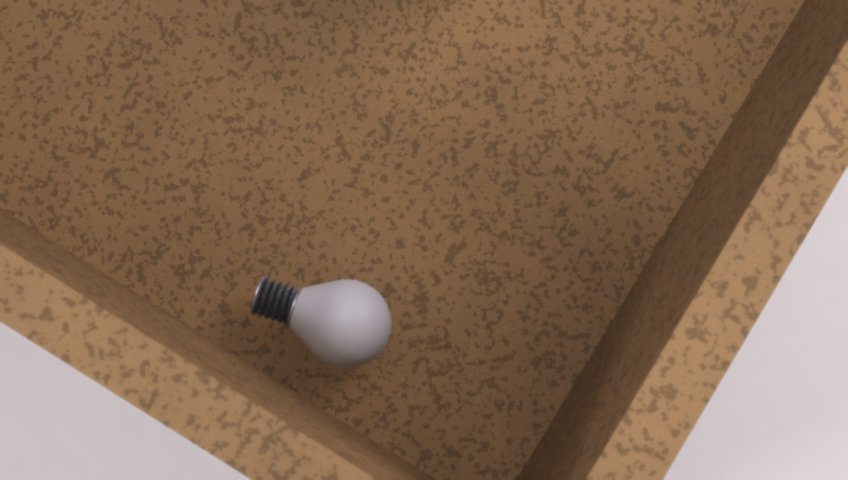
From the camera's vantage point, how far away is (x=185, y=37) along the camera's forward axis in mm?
401

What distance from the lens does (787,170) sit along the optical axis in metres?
0.280

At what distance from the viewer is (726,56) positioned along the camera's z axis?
402 mm

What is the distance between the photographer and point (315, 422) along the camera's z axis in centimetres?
32.2

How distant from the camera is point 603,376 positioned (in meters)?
0.339

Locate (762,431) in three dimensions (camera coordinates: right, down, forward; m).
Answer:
(0.100, 0.057, 0.393)

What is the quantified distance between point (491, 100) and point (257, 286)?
90mm

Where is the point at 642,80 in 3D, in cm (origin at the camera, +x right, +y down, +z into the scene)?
(6.6, -4.8, 40.1)

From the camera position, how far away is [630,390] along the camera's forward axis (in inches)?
11.21

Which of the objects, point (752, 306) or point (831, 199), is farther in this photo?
point (831, 199)

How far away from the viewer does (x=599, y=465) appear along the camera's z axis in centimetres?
27.3

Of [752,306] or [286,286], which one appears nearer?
[752,306]

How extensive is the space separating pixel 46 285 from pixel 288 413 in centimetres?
6.1

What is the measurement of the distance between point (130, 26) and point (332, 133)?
0.069 metres

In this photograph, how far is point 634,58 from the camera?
0.401 metres

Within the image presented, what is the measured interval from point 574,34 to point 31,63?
0.537ft

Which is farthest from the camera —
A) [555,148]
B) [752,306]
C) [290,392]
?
[555,148]
